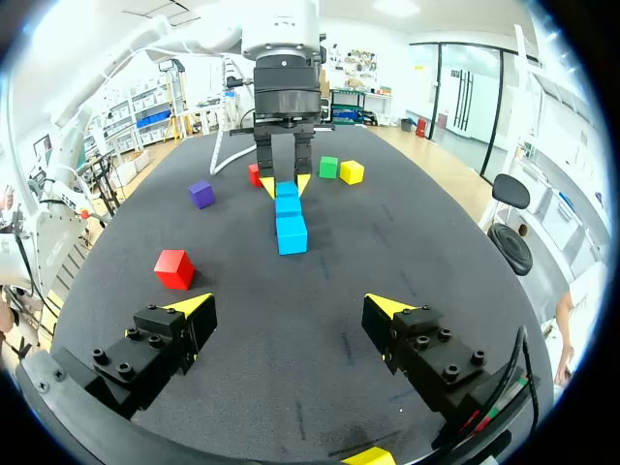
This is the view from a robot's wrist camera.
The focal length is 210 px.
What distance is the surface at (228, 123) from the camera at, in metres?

2.85 m

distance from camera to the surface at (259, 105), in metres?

0.20 m

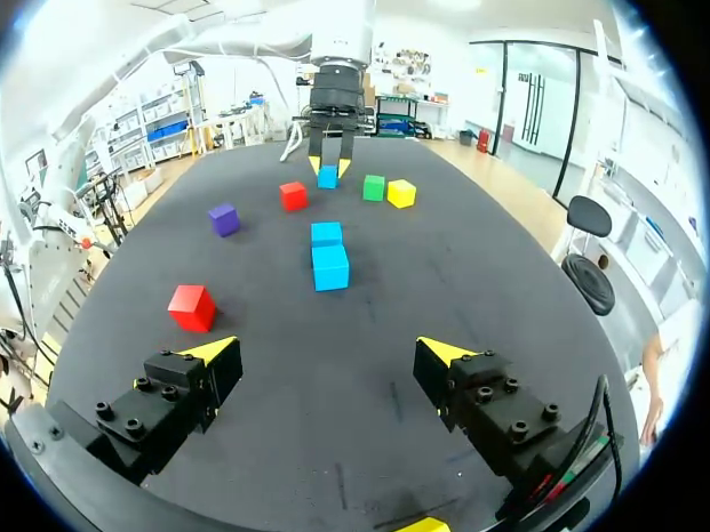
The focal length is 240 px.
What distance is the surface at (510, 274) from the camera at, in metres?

0.25 m

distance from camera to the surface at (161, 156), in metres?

3.01 m

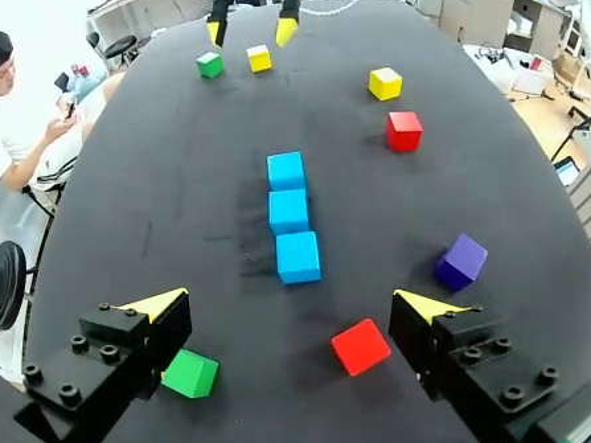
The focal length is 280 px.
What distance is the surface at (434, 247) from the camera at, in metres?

0.22 m

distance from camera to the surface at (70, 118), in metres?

0.78 m

